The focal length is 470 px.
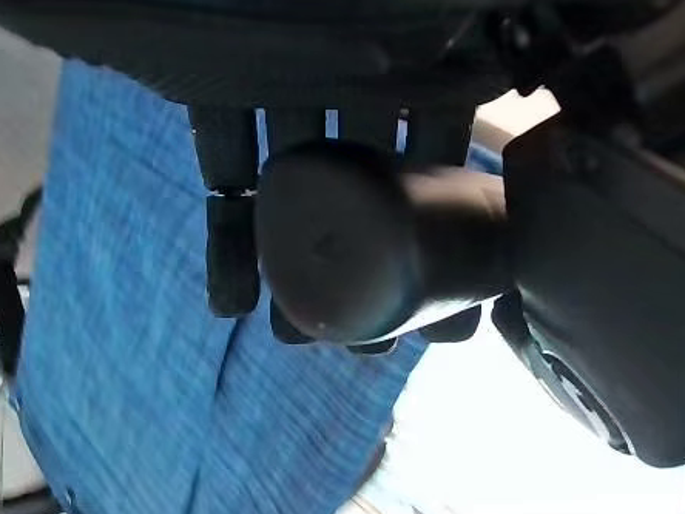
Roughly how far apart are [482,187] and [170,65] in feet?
0.18

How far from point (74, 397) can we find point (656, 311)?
509 mm

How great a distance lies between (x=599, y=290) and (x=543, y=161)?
20mm

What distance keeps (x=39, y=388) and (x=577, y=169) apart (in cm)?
58.9

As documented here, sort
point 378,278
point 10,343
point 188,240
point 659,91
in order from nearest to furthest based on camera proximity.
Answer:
point 659,91, point 378,278, point 188,240, point 10,343

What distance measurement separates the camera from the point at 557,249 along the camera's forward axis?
69mm

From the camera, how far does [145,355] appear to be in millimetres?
362

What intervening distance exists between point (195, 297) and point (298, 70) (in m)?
0.28

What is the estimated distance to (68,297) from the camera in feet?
1.43

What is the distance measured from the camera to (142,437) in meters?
0.38

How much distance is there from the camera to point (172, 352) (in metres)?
0.34

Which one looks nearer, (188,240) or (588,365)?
(588,365)

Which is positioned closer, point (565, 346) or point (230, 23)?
point (230, 23)

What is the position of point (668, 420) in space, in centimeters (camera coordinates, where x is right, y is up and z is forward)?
(4.6, -2.3, 6.6)

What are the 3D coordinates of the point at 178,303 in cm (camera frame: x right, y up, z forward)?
(-11.6, -3.3, 33.1)

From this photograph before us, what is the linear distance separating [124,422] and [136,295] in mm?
117

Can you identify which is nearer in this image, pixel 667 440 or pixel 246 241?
pixel 667 440

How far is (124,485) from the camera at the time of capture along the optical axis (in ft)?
1.33

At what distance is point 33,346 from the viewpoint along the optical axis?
1.647 feet

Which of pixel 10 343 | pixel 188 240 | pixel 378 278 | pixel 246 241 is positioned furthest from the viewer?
pixel 10 343

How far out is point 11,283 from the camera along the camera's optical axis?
659 millimetres

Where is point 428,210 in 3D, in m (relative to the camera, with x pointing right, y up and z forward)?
(0.014, 0.007, 0.074)

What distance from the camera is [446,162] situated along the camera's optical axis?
0.13m
